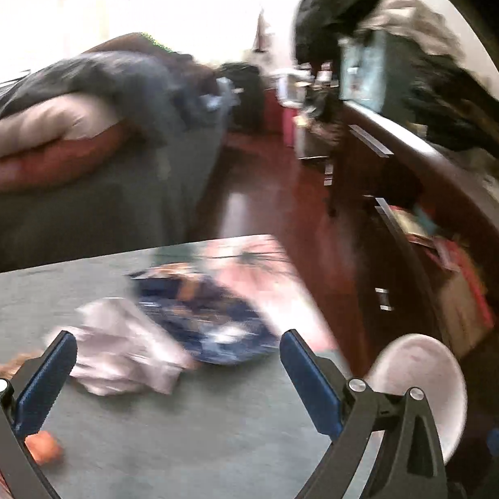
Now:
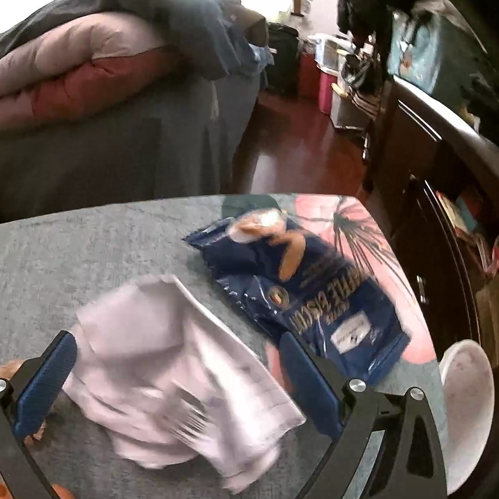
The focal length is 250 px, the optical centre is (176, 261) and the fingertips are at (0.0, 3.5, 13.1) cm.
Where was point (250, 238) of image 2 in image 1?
[165, 276]
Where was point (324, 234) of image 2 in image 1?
[228, 267]
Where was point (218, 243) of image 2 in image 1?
[147, 279]
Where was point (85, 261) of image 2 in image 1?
[65, 297]
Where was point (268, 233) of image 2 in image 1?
[175, 273]
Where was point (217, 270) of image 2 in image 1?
[145, 296]
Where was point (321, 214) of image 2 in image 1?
[229, 252]
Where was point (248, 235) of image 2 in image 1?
[164, 275]
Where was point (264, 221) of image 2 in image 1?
[174, 265]
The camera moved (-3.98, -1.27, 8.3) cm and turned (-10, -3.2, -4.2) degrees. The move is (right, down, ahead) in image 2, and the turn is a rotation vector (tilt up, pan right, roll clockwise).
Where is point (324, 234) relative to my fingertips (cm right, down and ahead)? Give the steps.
Match in image 1: (228, 267)
Lens distortion: too large to triangulate
Estimated depth ≈ 15.7 cm
Right of the camera ≈ 10.7 cm
Down from the camera ≈ -1.9 cm
From the fingertips = (right, down, depth) − fingertips = (10.7, -1.9, 15.7) − (0.0, 3.5, 13.1) = (10.7, -5.4, 2.6) cm
If I closed now, would that point be between the fingertips? no
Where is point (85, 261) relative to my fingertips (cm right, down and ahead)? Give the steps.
Match in image 1: (65, 297)
Lens distortion: too large to triangulate
Estimated depth ≈ 15.8 cm
Right of the camera ≈ -6.0 cm
Down from the camera ≈ 0.0 cm
From the fingertips = (right, down, depth) − fingertips = (-6.0, 0.0, 15.8) − (0.0, 3.5, 13.1) = (-6.0, -3.5, 2.7) cm
If I closed now, would that point be between the fingertips? no
